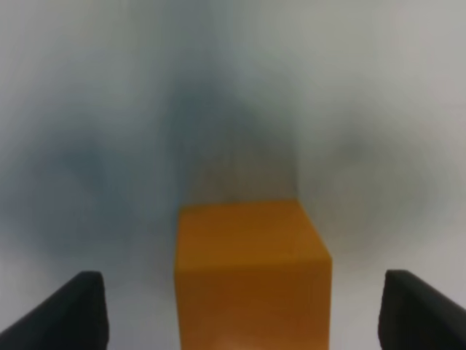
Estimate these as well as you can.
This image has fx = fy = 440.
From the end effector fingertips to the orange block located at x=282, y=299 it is 1.3 cm.
